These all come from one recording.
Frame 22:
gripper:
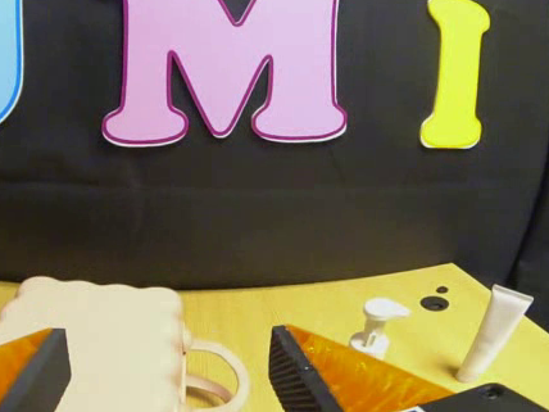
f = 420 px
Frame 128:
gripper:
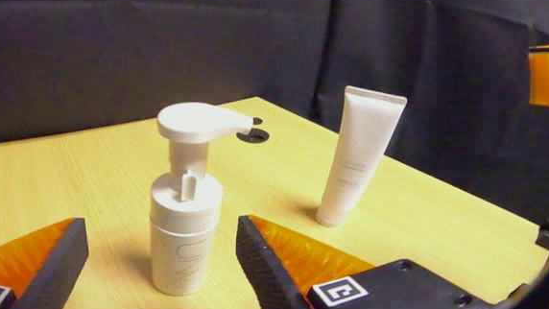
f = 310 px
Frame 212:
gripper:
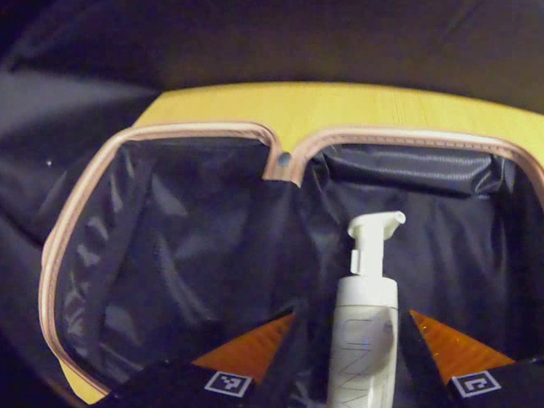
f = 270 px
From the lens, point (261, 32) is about 10.2 inches away.
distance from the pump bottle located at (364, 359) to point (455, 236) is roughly 5.9 inches
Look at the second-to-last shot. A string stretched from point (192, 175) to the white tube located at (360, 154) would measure 7.1 inches.
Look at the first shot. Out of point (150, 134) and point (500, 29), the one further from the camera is point (500, 29).
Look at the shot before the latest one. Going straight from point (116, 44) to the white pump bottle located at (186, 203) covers 12.7 inches.
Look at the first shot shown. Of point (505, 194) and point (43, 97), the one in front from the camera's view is point (43, 97).
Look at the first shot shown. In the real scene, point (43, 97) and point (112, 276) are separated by 13.7 inches, point to point.
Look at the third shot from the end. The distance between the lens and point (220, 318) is 26.2 inches.
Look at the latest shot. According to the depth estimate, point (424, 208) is 8.4 inches from the camera.
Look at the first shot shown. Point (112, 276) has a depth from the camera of 25.3 inches.
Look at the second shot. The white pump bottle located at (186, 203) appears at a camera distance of 6.9 inches.
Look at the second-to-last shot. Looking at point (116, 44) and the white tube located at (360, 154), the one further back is point (116, 44).
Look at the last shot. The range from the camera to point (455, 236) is 7.6 inches.
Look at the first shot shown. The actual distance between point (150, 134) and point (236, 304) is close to 14.5 inches.
